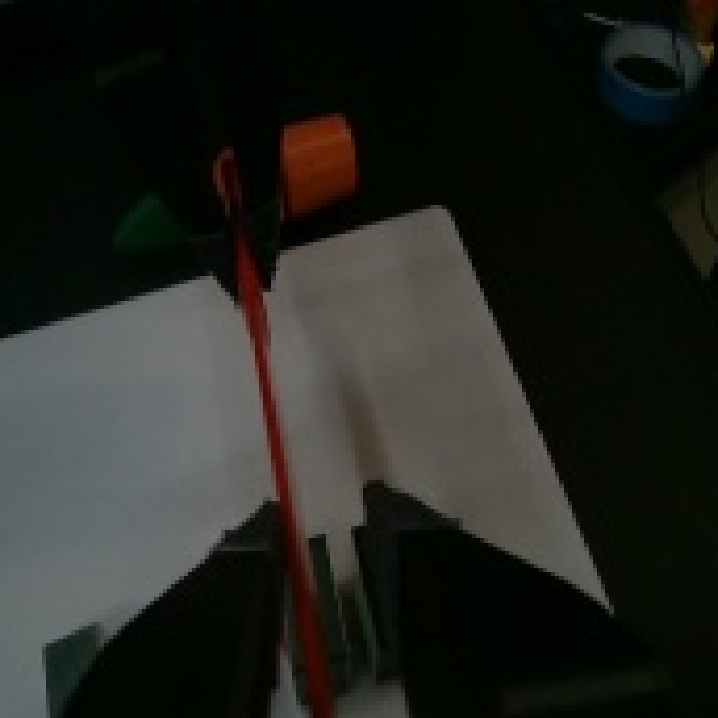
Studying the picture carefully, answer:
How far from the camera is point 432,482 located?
25.9 centimetres

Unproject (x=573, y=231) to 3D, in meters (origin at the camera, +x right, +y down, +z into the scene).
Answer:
(0.104, -0.046, 0.323)

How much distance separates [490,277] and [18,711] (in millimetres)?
240

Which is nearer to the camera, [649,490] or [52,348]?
[649,490]

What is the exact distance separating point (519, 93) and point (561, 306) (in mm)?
122

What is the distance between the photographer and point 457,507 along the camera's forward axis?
0.25m

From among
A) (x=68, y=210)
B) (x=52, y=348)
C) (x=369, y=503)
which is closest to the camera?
(x=369, y=503)

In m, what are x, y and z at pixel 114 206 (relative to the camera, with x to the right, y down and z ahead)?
(-0.131, -0.061, 0.341)

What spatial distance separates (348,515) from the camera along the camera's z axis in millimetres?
252

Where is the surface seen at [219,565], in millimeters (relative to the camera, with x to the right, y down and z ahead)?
(-23, 26, 104)

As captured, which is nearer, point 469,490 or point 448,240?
point 469,490

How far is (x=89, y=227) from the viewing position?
0.34m

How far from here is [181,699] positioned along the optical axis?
74 mm

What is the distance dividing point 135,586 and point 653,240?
263 mm

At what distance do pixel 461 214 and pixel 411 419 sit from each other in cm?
9.8

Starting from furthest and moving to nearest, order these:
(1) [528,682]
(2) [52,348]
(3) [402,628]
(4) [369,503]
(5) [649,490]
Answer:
1. (2) [52,348]
2. (5) [649,490]
3. (4) [369,503]
4. (3) [402,628]
5. (1) [528,682]

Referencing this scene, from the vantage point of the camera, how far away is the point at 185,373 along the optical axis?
0.29m

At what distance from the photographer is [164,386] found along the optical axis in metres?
0.28

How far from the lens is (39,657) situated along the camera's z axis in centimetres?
22.7

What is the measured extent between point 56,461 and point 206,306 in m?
0.09

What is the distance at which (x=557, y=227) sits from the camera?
1.067 ft

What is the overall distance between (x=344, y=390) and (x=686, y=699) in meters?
0.15

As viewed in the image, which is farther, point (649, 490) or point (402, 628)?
point (649, 490)
